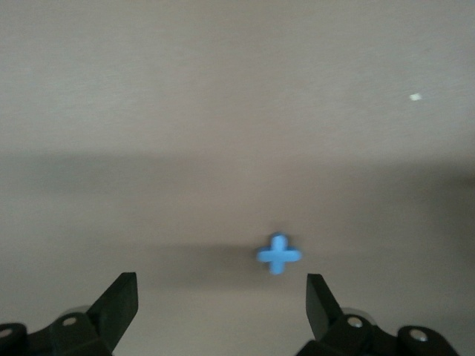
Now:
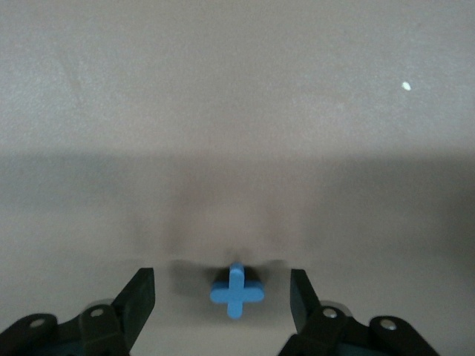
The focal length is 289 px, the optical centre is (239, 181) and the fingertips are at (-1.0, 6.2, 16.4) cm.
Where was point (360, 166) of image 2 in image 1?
[375, 159]
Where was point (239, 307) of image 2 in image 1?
[281, 265]
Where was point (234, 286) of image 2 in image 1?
[276, 249]
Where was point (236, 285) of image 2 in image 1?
[278, 248]
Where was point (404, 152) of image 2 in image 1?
[412, 148]
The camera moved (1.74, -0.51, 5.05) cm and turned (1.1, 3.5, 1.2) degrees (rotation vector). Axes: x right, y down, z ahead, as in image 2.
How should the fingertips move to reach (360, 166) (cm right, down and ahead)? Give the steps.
In image 1: (375, 159)
Lens distortion: small
Corrected for the turn = (375, 159) rotated by (-1.1, -3.5, -1.2) degrees = (353, 162)
Shift in x = 353 - 360 = -7 px, too small to triangulate
Depth by eye ≈ 15.8 cm
Right of the camera = (x - centre x) · depth / focal length = (360 - 239) · 15.8 / 289 = 6.6 cm
Down from the camera = (y - centre y) · depth / focal length = (166 - 181) · 15.8 / 289 = -0.8 cm
From the fingertips = (right, down, depth) - fingertips = (6.6, -0.8, 15.8) - (-1.0, 6.2, 16.4) = (7.6, -7.0, -0.6) cm
Between the fingers? no
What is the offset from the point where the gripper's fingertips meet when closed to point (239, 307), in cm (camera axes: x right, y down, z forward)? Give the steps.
In image 1: (281, 265)
Lens distortion: small
Corrected for the turn = (281, 265) rotated by (-1.1, -3.5, -1.2) degrees = (265, 270)
Shift in y = 270 - 307 = -37 px
Pixels from centre = 270 - 181 = 89 px
Depth = (focal length · move down - pixels from centre · move ahead) / shift = (289 · (-0.51) - 89 · 5.05) / (-37) = (-147.39 - 449.45) / (-37) = -596.84 / (-37) = 16.1 cm
Right of the camera = (x - centre x) · depth / focal length = (239 - 239) · 16.1 / 289 = 0.0 cm
Down from the camera = (y - centre y) · depth / focal length = (307 - 181) · 16.1 / 289 = 7.0 cm
From the fingertips = (right, down, depth) - fingertips = (0.0, 7.0, 16.1) - (-1.0, 6.2, 16.4) = (1.0, 0.8, -0.3) cm
Between the fingers? yes
